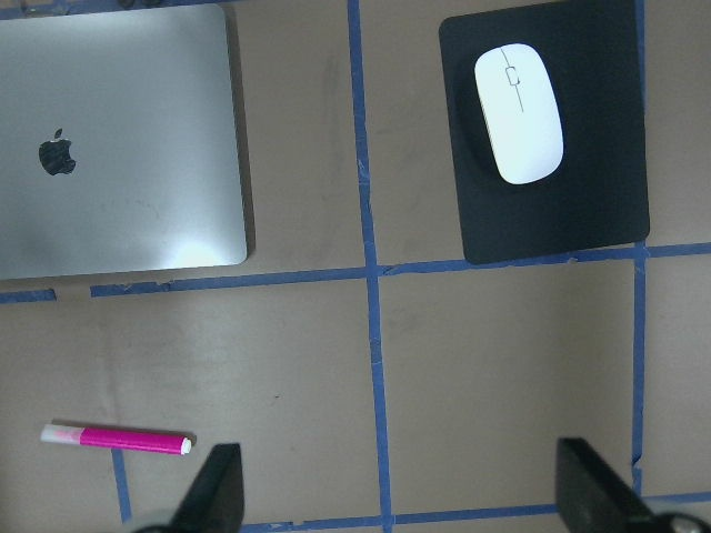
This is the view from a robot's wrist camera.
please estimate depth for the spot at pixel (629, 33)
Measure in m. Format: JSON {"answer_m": 0.429}
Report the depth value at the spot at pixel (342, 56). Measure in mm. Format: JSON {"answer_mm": 430}
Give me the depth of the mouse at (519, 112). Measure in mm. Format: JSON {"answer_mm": 412}
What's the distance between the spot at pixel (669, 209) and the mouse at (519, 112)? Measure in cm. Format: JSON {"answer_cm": 16.6}
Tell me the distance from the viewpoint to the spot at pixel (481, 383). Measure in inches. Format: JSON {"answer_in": 18.5}
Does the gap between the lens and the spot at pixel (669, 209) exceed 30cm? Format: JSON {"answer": true}
